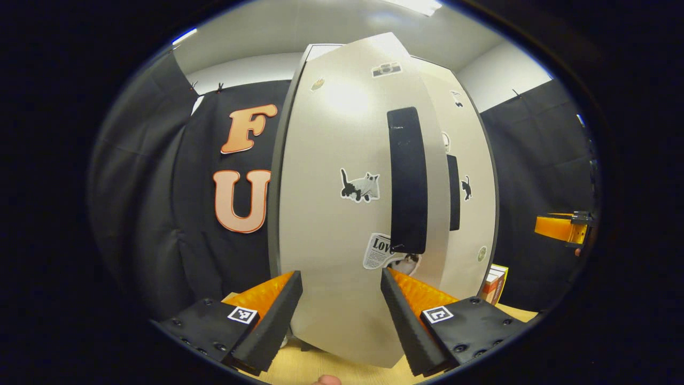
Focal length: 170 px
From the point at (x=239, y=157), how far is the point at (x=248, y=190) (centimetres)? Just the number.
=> 19.3
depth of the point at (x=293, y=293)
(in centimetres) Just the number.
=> 11.6
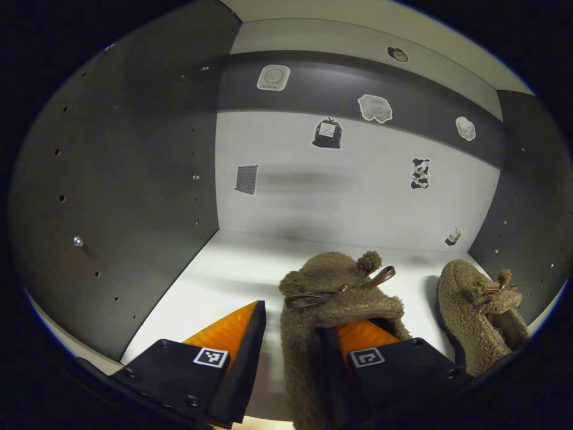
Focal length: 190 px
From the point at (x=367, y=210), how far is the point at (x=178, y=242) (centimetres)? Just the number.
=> 25.9
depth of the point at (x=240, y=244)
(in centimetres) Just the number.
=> 28.2
